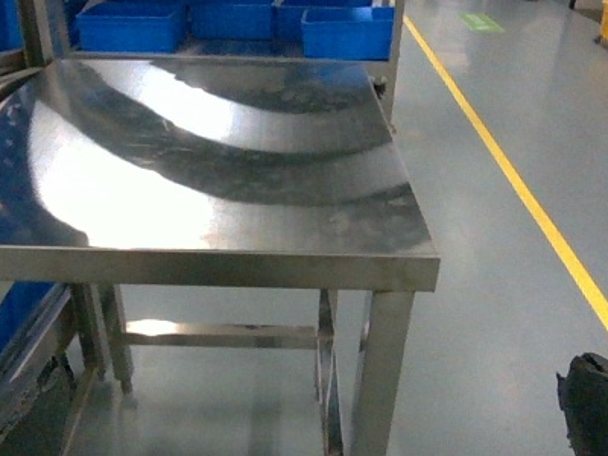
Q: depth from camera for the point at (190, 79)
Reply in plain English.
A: The estimated depth of the point at (190, 79) from the camera is 38.5 inches.
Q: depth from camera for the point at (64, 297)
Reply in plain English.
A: The estimated depth of the point at (64, 297) from the camera is 51.1 inches.
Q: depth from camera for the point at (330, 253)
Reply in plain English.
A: The estimated depth of the point at (330, 253) from the camera is 21.0 inches.
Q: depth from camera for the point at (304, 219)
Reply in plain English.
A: The estimated depth of the point at (304, 219) from the camera is 23.0 inches.
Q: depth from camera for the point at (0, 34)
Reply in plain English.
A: The estimated depth of the point at (0, 34) from the camera is 39.9 inches.
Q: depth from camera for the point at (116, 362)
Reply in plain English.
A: The estimated depth of the point at (116, 362) from the camera is 53.7 inches.
